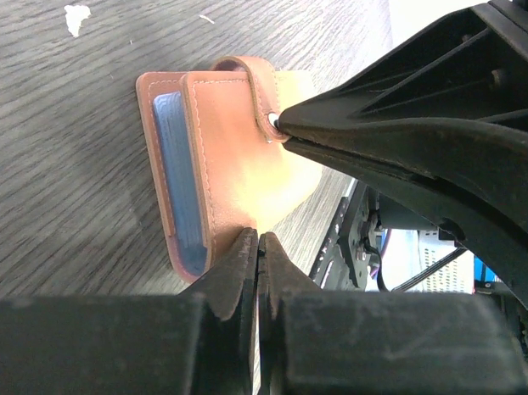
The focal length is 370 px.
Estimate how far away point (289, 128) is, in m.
0.15
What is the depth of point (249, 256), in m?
0.11
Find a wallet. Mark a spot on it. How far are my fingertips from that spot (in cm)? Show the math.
Where the fingertips would meet: at (256, 238), depth ≈ 14.9 cm
Wallet: at (233, 182), depth ≈ 13.3 cm
Ahead = object depth - fingertip depth = 13.3 - 14.9 = -1.6 cm
Right of the fingertips ≈ -0.8 cm
Down from the fingertips ≈ -2.2 cm
Total distance = √(ahead² + right² + down²) = √((-1.6)² + (-0.8)² + (-2.2)²) = 2.8 cm
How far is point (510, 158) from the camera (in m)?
0.07
